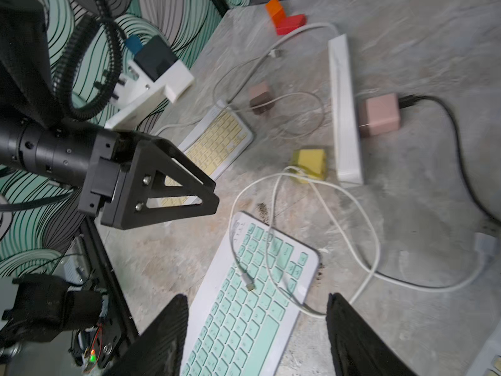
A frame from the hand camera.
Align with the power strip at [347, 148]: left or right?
right
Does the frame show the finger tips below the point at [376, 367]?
no
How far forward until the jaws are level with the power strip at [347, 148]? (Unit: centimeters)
19.4
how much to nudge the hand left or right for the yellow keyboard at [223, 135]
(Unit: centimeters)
left by 6.3
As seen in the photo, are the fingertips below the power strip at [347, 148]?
yes
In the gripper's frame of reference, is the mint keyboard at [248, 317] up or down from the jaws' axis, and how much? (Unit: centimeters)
down by 18.0
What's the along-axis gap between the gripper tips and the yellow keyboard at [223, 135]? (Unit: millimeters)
361
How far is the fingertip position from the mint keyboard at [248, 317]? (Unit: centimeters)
21.3
